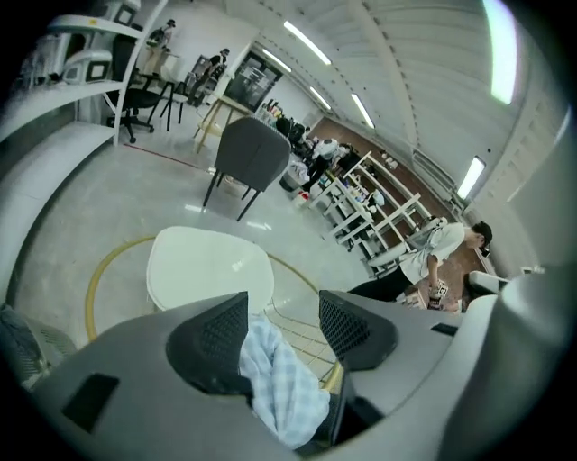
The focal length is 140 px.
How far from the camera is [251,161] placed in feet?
2.57

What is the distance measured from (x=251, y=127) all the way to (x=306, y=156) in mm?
5898

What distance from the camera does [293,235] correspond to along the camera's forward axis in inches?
68.95

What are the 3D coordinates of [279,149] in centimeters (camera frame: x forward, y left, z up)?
(71.9, 4.7, 46.1)

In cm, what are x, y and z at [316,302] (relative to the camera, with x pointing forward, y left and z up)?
(124.3, -28.7, -73.6)

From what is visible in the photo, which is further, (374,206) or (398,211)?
(398,211)

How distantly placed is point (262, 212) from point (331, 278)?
1.24 meters

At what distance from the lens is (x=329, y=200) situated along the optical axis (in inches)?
156.77

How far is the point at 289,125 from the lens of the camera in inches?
44.08

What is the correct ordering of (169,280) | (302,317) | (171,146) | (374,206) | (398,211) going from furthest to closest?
(398,211)
(374,206)
(171,146)
(302,317)
(169,280)

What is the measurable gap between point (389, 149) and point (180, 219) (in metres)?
5.79

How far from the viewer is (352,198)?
200.2 cm

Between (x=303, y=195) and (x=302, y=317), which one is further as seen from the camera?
(x=303, y=195)

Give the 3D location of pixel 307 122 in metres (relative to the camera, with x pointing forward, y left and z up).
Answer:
(5.234, -0.907, 4.930)

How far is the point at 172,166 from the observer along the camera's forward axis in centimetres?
106.7

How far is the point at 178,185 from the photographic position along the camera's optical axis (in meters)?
1.00

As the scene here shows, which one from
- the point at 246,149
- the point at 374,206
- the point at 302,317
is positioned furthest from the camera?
the point at 374,206

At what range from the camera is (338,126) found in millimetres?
4898

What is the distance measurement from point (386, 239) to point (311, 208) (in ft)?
9.05

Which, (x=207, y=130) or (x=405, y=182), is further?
(x=405, y=182)

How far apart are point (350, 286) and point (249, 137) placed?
223.6 cm

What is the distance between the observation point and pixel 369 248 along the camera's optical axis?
3804 mm

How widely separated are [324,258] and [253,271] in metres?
1.58
